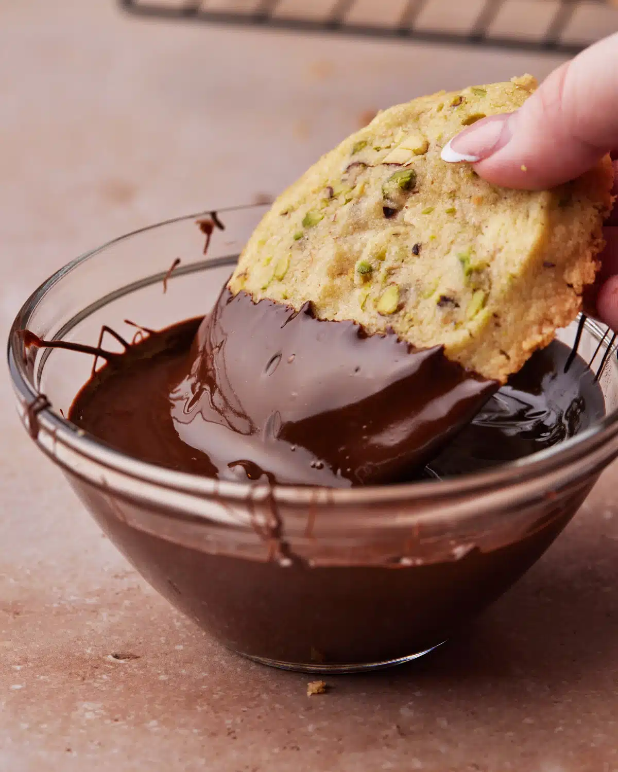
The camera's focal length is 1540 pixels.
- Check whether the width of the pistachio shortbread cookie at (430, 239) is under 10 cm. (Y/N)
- Y
